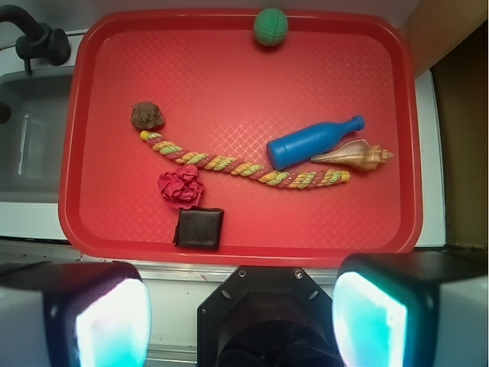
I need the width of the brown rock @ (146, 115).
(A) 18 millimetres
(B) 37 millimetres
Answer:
B
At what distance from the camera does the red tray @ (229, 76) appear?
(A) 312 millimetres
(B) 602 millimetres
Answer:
A
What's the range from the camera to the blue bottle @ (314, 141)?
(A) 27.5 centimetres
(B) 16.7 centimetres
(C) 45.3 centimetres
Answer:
A
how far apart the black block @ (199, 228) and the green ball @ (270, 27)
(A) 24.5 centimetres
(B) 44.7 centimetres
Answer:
A
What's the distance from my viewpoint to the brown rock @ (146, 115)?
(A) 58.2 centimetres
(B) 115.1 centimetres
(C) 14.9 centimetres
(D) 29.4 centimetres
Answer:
D
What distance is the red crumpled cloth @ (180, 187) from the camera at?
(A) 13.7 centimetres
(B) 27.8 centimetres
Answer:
B
